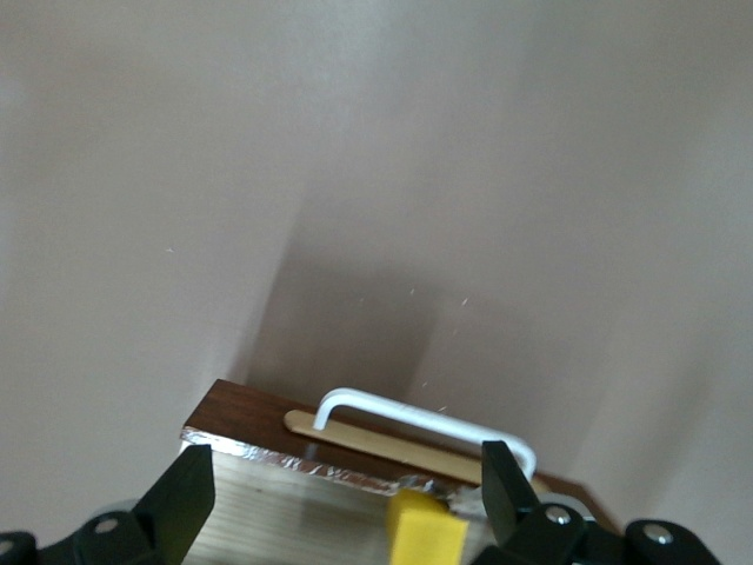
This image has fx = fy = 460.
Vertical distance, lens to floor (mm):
443
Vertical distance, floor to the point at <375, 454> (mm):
164
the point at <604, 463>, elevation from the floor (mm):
0
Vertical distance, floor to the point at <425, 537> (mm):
193
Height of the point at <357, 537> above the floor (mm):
128
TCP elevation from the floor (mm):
297
